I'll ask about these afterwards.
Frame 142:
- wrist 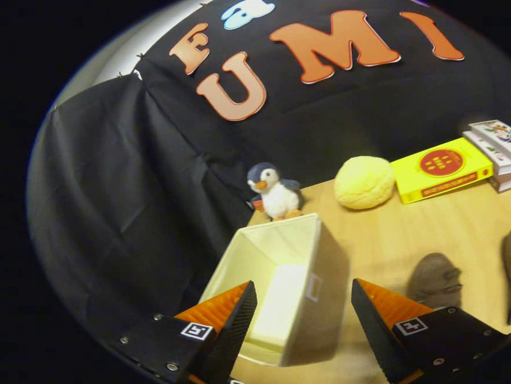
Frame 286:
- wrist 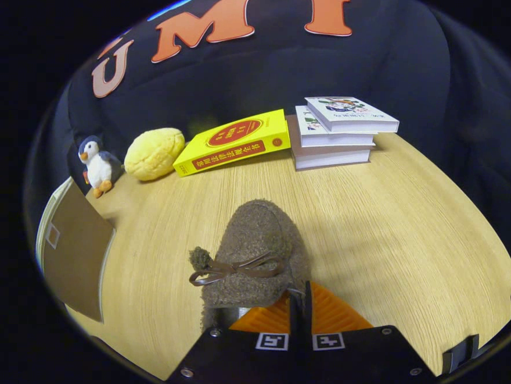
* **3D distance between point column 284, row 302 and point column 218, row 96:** 64 cm
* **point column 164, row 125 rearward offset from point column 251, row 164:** 21 cm
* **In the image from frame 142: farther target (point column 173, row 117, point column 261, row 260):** point column 173, row 117
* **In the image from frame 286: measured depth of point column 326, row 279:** 17 cm
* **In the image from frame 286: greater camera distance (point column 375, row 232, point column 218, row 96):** point column 218, row 96
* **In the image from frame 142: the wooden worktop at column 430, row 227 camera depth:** 26 cm
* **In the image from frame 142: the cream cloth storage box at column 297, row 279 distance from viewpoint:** 37 cm
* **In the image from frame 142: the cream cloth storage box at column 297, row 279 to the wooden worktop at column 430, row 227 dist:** 32 cm
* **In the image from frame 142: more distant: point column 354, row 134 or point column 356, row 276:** point column 354, row 134
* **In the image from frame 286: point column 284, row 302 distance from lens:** 10 cm
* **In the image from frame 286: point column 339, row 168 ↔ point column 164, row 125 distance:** 63 cm
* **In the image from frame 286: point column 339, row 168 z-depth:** 35 cm
